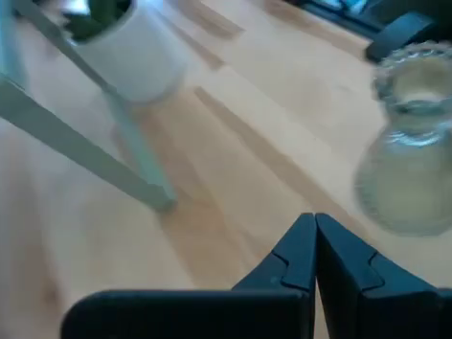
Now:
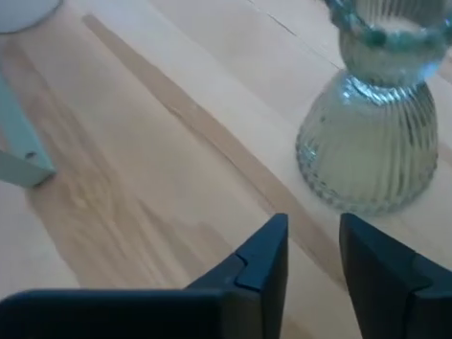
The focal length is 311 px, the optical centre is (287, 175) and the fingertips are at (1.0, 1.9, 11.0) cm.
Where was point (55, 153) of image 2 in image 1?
[176, 187]
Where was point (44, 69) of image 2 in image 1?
[168, 128]
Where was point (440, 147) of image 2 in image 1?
out of view
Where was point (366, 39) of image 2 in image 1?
[395, 109]
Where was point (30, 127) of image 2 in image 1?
[159, 169]
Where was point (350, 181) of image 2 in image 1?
[399, 206]
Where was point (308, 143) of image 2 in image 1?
[364, 178]
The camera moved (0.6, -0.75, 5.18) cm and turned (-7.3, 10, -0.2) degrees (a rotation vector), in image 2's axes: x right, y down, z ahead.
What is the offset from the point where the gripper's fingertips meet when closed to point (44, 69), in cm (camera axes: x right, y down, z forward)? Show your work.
Match in image 1: (168, 128)
Lens distortion: small
Corrected for the turn = (168, 128) rotated by (7.3, -10, 0.2) degrees = (96, 79)
Parallax in x = 96 − 44 = 52 px
Pixels from centre = 96 − 287 = -191 px
Depth = (focal length × move right − pixels from centre × move ahead) ÷ parallax = (311 × 0.6 − (-191) × 5.18) ÷ 52 = (186.6 − (-989.38)) ÷ 52 = 1175.98 ÷ 52 = 22.6 cm
Right of the camera ≈ -17.9 cm
Down from the camera ≈ -7.9 cm
Offset = (right, down, depth) − fingertips = (-17.9, -7.9, 22.6) − (1.0, 1.9, 11.0) = (-18.9, -9.8, 11.6) cm
Would closing now pinch that exact spot? no
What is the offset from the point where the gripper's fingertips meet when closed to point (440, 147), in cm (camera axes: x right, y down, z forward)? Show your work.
Match in image 1: out of view, so can't triangulate
Estimated depth ≈ 16.6 cm
Right of the camera = (x − centre x) × depth ÷ focal length = (440 − 287) × 16.6 ÷ 311 = 8.2 cm
Down from the camera = (y − centre y) × depth ÷ focal length = (147 − 175) × 16.6 ÷ 311 = -1.5 cm
Offset = (right, down, depth) − fingertips = (8.2, -1.5, 16.6) − (1.0, 1.9, 11.0) = (7.2, -3.4, 5.6) cm
Would closing now pinch that exact spot? no
